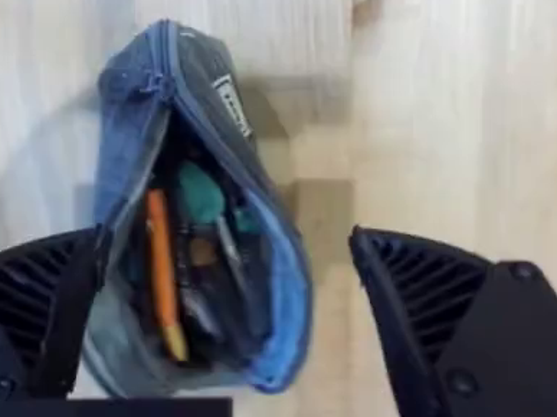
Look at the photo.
Question: How far away from the viewer does the spot at pixel 105,48 sit?
Answer: 32 cm

Question: Say the depth of the orange pen at 163,278.
Answer: 33 cm

Question: What's the depth to the spot at pixel 528,141?
Answer: 39 cm

Question: What is the distance between the camera and the spot at pixel 323,181?
Answer: 37 cm

Question: Estimate how far from the lens the spot at pixel 340,219 is.
Answer: 37 cm

Question: What's the depth of the spot at pixel 465,22 in this frame?
Answer: 36 cm

Question: Between the spot at pixel 340,219 and the orange pen at 163,278, how far is it?
Answer: 13 cm

